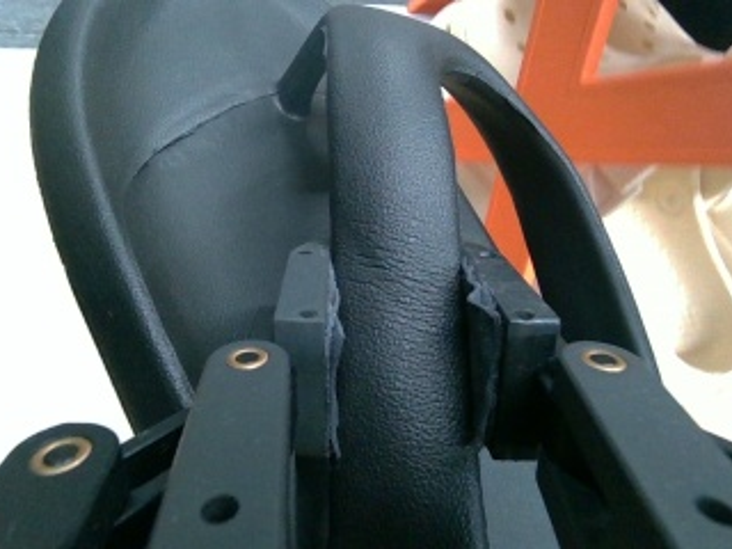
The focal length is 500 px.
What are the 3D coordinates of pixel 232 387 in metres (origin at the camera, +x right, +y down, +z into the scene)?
(-0.018, 0.015, 0.067)

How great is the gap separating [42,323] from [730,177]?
12.36 inches

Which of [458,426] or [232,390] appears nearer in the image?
[232,390]

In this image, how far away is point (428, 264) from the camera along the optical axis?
9.4cm

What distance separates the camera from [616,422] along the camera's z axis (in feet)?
0.202

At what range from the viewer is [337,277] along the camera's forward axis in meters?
0.094

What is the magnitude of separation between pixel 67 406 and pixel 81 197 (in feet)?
0.387

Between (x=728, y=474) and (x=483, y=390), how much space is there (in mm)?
36

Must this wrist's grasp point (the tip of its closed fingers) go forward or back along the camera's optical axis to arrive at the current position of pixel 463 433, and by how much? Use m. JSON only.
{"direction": "back", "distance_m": 0.025}

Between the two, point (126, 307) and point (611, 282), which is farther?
point (611, 282)

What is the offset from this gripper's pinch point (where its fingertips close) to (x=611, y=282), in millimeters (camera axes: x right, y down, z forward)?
(69, 0, 41)

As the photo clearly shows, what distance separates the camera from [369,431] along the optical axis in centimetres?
8.5

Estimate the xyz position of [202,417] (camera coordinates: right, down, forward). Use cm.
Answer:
(-2.0, 1.8, 6.1)

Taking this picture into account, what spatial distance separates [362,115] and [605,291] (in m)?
0.098

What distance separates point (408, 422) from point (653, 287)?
22.0cm

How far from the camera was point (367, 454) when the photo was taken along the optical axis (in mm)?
84

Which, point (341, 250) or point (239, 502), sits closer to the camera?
point (239, 502)

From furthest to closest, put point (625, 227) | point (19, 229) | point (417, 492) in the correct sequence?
point (625, 227)
point (19, 229)
point (417, 492)

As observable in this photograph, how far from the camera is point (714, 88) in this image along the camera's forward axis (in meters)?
0.151

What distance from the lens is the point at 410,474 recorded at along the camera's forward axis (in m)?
0.084

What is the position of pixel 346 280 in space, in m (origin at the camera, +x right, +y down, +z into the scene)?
(-0.004, 0.001, 0.093)

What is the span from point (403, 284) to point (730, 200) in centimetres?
25.9

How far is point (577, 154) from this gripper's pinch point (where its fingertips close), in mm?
122

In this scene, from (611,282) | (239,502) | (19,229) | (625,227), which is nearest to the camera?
(239,502)

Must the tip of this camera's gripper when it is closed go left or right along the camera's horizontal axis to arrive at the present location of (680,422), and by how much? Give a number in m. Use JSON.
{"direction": "right", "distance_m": 0.034}

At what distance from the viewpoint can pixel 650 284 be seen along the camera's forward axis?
25.7 cm

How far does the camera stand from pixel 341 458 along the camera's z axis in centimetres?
8.5
